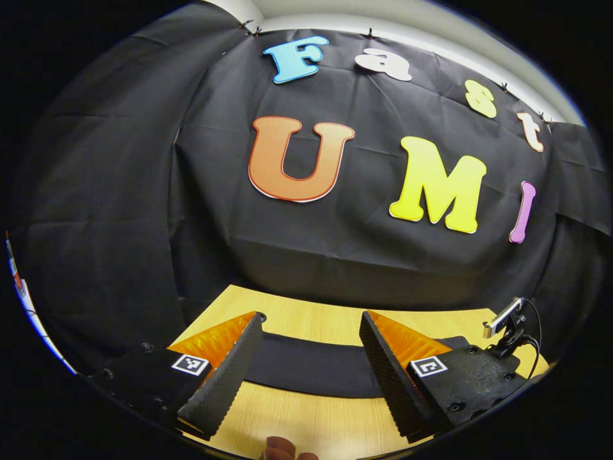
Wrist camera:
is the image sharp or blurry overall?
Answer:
sharp
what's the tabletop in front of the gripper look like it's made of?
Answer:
light wood
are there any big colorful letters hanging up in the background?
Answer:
yes, on the black cloth
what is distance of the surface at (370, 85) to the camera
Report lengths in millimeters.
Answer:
492
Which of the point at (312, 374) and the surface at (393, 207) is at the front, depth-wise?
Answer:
point at (312, 374)
